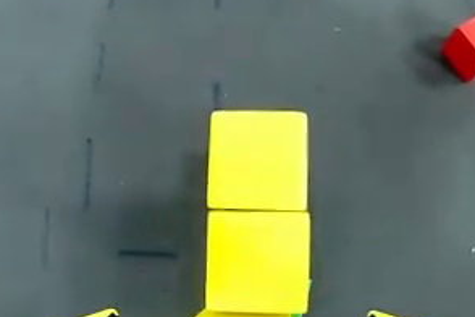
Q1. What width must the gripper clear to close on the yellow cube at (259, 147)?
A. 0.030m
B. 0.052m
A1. A

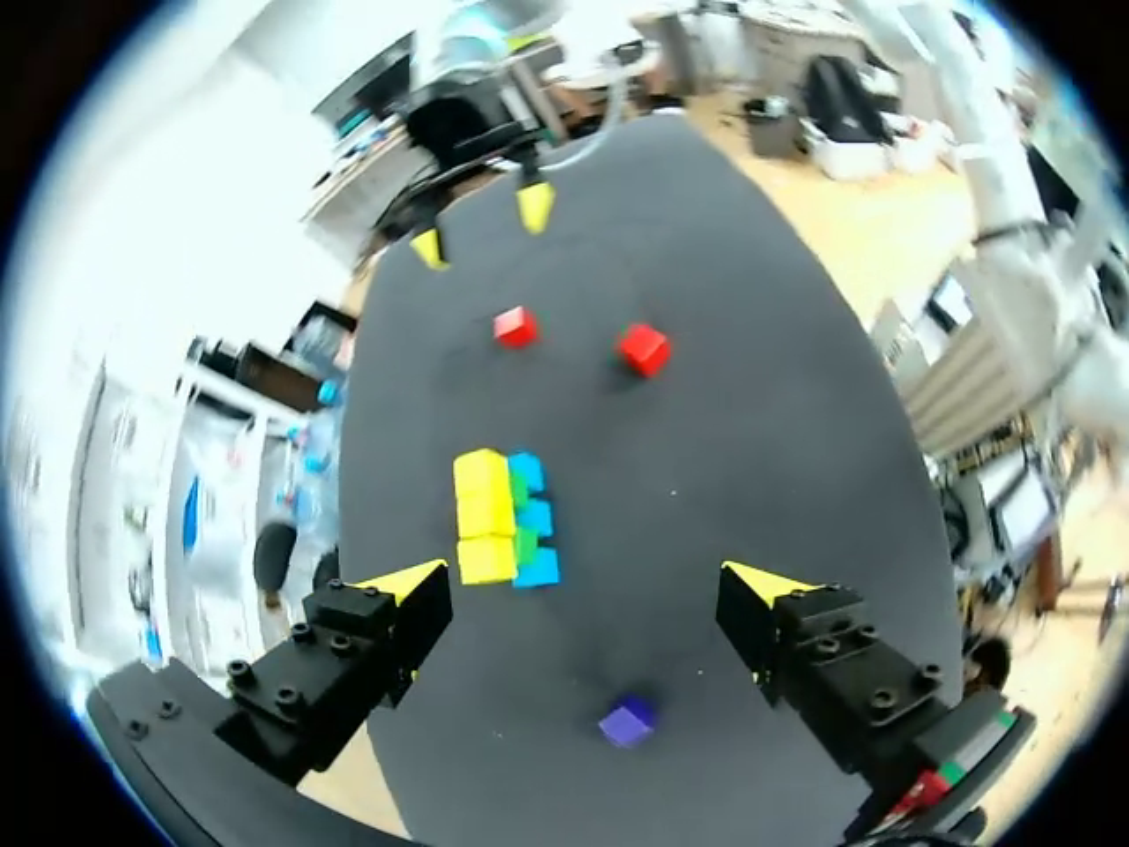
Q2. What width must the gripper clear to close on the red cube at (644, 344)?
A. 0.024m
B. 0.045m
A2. B

